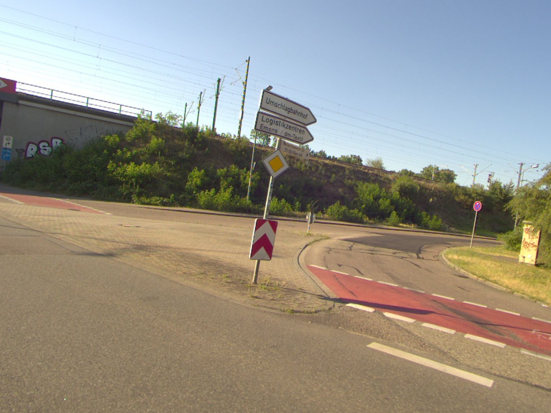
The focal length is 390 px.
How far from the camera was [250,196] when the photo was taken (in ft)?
107

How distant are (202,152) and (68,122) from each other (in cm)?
1132

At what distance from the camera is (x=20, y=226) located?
1162 cm

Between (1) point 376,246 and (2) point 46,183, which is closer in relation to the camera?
(1) point 376,246

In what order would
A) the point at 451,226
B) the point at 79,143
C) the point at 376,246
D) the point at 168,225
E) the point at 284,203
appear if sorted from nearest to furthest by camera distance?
1. the point at 168,225
2. the point at 376,246
3. the point at 284,203
4. the point at 79,143
5. the point at 451,226

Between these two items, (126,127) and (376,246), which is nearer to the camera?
(376,246)

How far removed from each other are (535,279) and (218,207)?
20.4m

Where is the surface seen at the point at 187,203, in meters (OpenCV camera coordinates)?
(-6.00, -0.19, 27.97)

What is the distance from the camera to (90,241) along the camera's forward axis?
10336 millimetres

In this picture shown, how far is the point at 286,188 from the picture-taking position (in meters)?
35.2

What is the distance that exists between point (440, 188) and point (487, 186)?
10265 mm

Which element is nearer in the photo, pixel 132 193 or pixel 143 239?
pixel 143 239

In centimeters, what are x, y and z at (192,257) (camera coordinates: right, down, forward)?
(-196, 119, 962)

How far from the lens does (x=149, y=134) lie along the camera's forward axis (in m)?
35.6

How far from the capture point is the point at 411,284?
1022 centimetres

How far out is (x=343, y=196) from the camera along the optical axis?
39567 millimetres

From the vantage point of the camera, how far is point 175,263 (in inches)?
343

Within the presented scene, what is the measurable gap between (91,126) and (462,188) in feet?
148

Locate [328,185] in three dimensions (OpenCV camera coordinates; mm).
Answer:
(5586, -2104, 40705)

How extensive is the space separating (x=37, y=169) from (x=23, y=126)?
6.85 m

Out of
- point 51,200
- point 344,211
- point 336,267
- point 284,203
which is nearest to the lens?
point 336,267

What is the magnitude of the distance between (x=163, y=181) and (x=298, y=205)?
1033 centimetres

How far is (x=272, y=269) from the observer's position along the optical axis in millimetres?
9492
